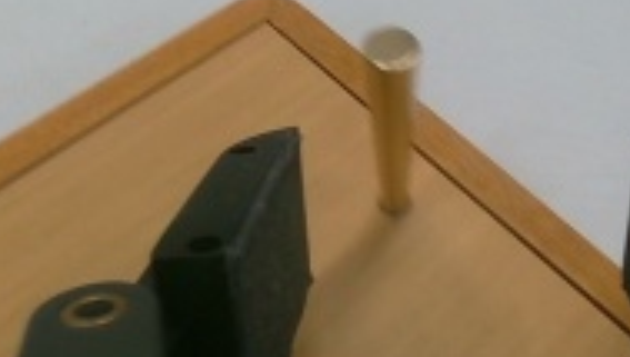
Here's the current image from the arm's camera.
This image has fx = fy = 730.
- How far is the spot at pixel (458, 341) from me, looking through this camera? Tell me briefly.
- It's 11.8 cm away.
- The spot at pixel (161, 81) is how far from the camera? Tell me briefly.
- 14.9 cm.
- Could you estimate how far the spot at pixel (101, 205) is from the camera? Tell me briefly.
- 13.5 cm.
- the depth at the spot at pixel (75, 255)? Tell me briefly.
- Estimated at 12.8 cm.
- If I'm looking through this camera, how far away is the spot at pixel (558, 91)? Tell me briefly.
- Estimated at 17.1 cm.
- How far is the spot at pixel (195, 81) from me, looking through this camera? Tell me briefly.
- Looks like 15.0 cm.
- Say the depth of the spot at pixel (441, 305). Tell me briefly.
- About 12.1 cm.
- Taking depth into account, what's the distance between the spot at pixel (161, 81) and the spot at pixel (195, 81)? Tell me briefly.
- It's about 0.6 cm.
